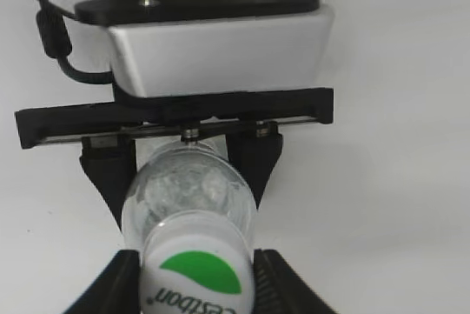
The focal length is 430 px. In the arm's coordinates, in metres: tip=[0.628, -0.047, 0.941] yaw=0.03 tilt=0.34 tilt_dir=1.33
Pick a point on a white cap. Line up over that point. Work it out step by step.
White cap: pixel (196, 280)
Going straight down, the gripper lands at: (197, 282)
Offset right in the image ≈ -0.003 m
Offset up in the image ≈ 0.007 m
Image right, in the arm's axes = (cos(yaw), sin(yaw)) = (cos(0.03), sin(0.03)) = (1.000, 0.030)
Image up, in the arm's axes = (-sin(yaw), cos(yaw)) = (-0.030, 1.000)
Move = offset right × image right + offset up × image up = -0.003 × (1.000, 0.030) + 0.007 × (-0.030, 1.000) = (-0.003, 0.007) m
New position = tip + move = (0.628, -0.047) + (-0.003, 0.007) = (0.625, -0.040) m
Distance to move = √((-0.003)² + 0.007²) = 0.008 m
Lined up before moving (within 0.02 m)? 0.008 < 0.02, so yes
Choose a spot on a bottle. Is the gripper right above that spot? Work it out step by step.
Bottle: pixel (188, 297)
Going straight down, the gripper lands at: (197, 282)
Offset right in the image ≈ -0.005 m
Offset up in the image ≈ 0.003 m
Image right, in the arm's axes = (cos(yaw), sin(yaw)) = (cos(0.03), sin(0.03)) = (1.000, 0.030)
Image up, in the arm's axes = (-sin(yaw), cos(yaw)) = (-0.030, 1.000)
Move = offset right × image right + offset up × image up = -0.005 × (1.000, 0.030) + 0.003 × (-0.030, 1.000) = (-0.005, 0.003) m
New position = tip + move = (0.628, -0.047) + (-0.005, 0.003) = (0.623, -0.044) m
Distance to move = √((-0.005)² + 0.003²) = 0.006 m
Lined up (within 0.02 m)? 0.006 < 0.02, so yes
